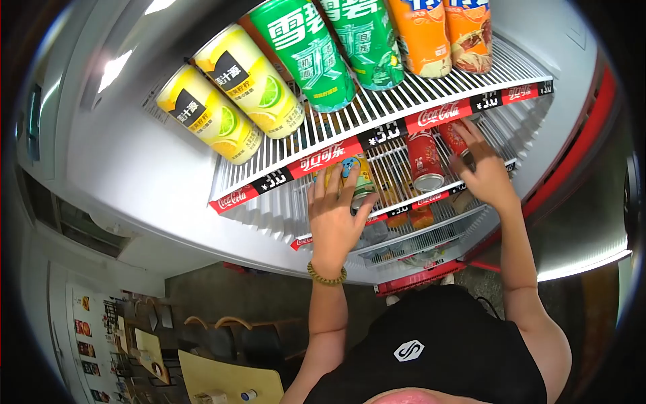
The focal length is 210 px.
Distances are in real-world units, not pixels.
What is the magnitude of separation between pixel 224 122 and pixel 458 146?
1.193 feet

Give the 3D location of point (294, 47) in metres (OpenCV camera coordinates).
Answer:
(-0.026, -0.139, 0.142)

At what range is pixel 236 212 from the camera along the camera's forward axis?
0.29m

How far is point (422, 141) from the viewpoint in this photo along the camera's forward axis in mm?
327

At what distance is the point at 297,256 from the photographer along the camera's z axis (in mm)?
428

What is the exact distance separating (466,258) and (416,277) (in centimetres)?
32.2

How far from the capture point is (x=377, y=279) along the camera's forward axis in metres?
1.15

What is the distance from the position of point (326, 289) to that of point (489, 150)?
380 millimetres

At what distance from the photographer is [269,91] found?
0.589 ft

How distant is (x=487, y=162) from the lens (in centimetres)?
25.8

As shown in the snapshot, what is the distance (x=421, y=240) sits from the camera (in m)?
0.93

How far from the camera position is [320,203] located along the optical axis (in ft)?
1.12

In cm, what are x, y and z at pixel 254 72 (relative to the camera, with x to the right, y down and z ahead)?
(-6.5, -12.4, 15.7)

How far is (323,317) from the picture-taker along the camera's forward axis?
36.8 cm

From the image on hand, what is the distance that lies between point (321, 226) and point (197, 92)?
10.28 inches

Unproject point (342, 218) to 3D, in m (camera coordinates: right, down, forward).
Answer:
(0.030, 0.022, 0.323)

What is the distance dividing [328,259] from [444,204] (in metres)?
0.42

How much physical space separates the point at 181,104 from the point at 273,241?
27.2 centimetres
